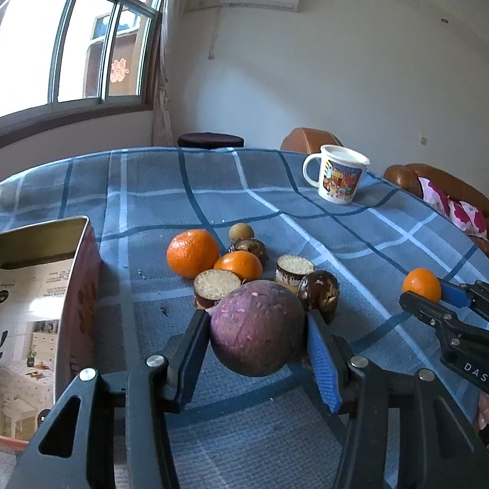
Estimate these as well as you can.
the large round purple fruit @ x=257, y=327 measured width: 4.7 cm
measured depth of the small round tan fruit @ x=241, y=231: 25.0 cm
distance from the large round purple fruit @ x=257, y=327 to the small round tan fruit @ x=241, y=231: 16.5 cm
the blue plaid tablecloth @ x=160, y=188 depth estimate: 33.8 cm
